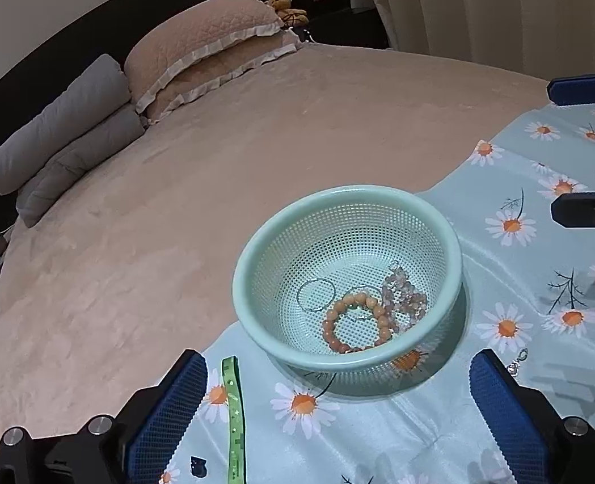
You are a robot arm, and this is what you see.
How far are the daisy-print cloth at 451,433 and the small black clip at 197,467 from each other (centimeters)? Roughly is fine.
23
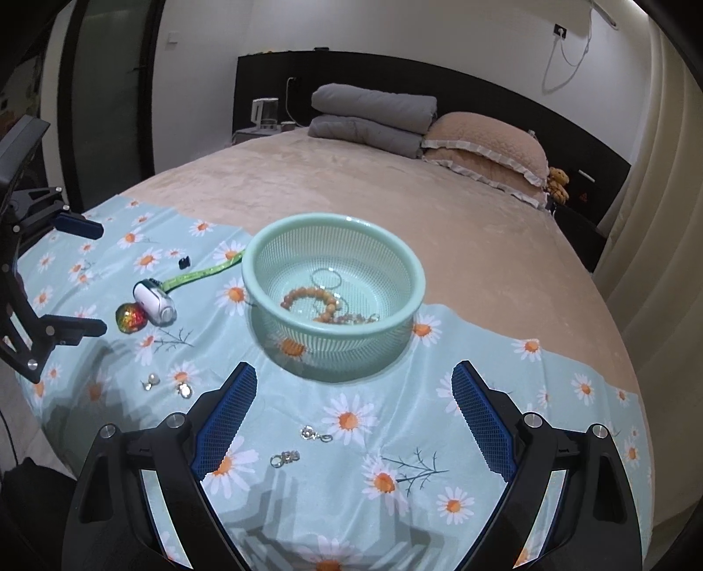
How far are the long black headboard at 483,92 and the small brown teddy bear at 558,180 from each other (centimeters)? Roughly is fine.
69
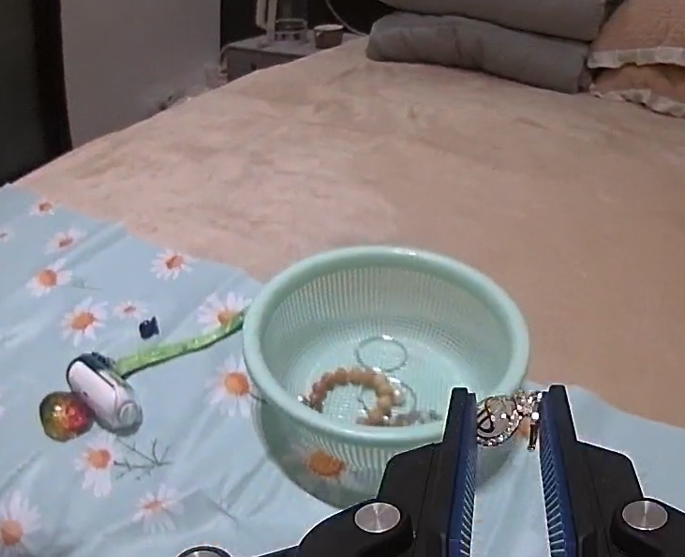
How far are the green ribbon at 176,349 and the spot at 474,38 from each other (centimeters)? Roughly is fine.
117
